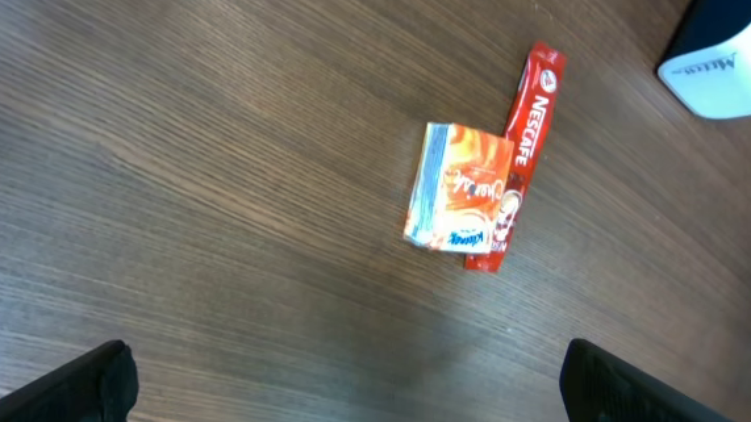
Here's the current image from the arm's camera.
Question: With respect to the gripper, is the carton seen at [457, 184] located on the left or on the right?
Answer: right

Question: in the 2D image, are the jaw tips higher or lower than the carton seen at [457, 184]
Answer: lower

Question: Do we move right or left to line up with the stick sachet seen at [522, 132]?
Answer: right

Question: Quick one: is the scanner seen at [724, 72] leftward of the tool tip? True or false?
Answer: false

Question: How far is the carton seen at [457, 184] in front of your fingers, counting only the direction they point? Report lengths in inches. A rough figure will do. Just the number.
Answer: 6

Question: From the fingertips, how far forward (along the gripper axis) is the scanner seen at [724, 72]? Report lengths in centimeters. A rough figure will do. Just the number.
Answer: 24

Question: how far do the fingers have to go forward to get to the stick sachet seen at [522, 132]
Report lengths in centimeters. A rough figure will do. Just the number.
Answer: 21

